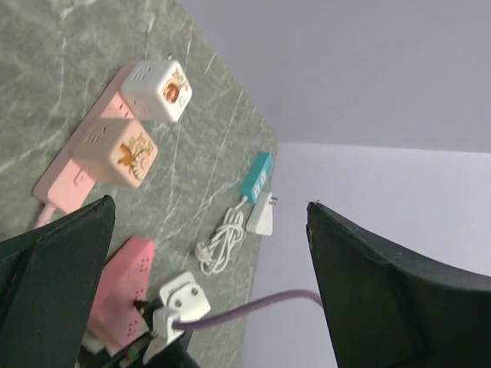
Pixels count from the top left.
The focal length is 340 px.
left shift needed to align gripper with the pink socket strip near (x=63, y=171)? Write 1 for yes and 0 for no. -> 1
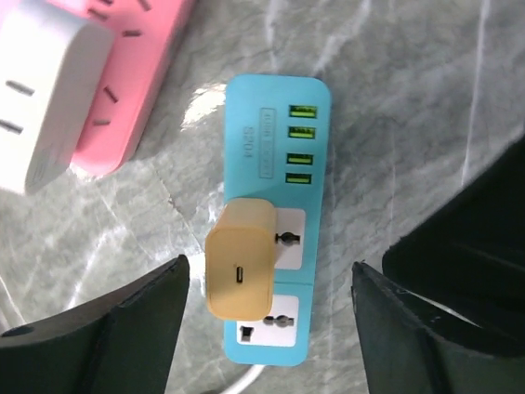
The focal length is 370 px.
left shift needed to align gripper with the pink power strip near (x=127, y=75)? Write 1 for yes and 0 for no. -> 1
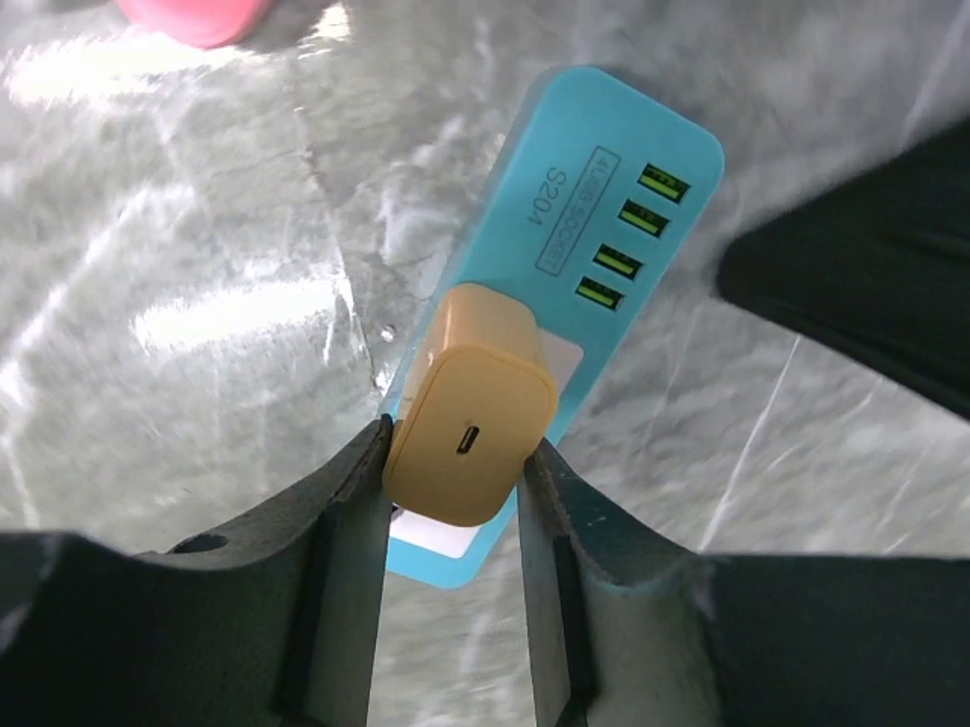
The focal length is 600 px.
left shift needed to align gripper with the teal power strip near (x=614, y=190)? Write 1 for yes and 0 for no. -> 0
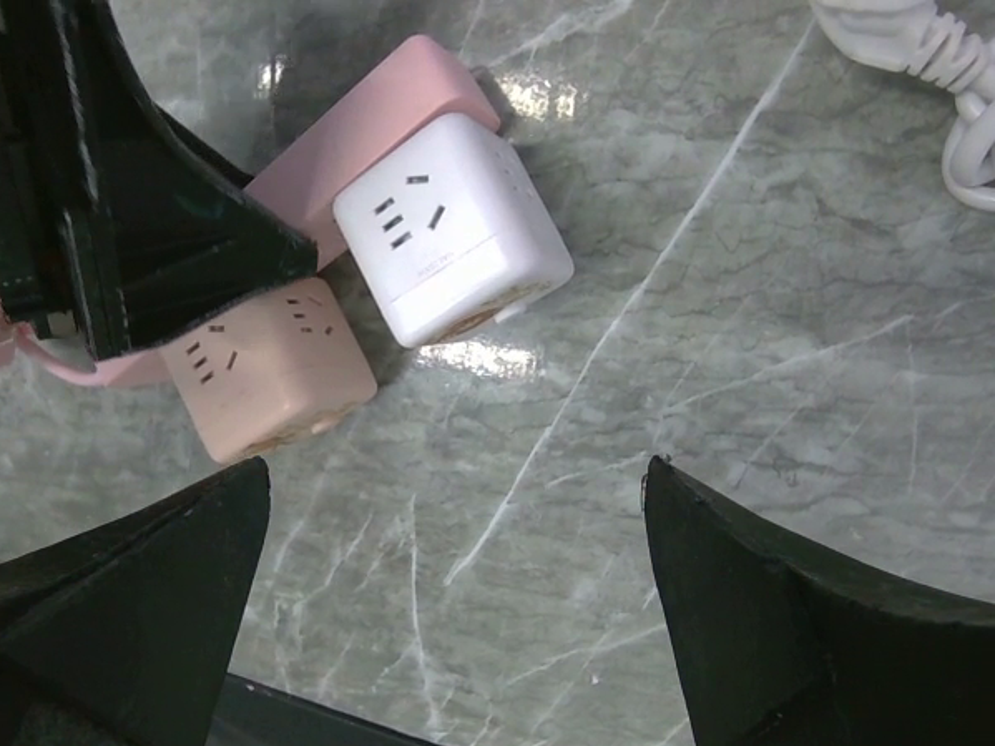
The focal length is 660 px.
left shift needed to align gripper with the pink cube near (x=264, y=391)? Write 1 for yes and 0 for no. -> 1
